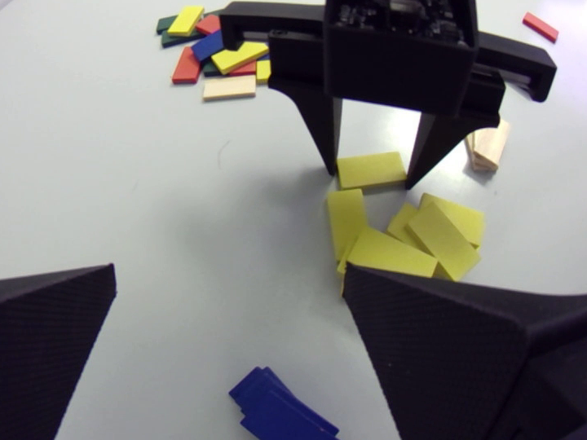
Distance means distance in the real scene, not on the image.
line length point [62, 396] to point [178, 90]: 25 cm
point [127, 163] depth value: 24 cm
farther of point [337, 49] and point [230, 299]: Point [230, 299]
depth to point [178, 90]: 27 cm
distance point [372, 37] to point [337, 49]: 1 cm
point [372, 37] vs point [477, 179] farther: Point [477, 179]
